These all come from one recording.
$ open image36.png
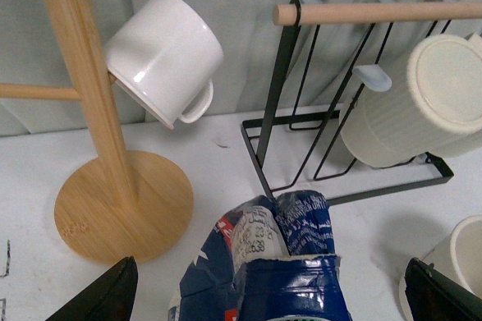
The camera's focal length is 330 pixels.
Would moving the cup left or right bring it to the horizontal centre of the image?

right

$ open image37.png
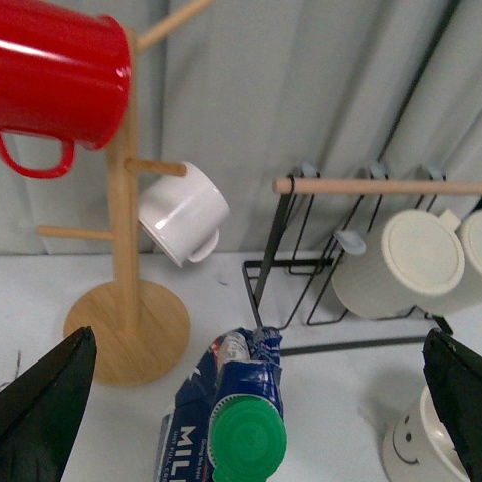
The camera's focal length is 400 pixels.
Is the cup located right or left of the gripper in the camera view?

left

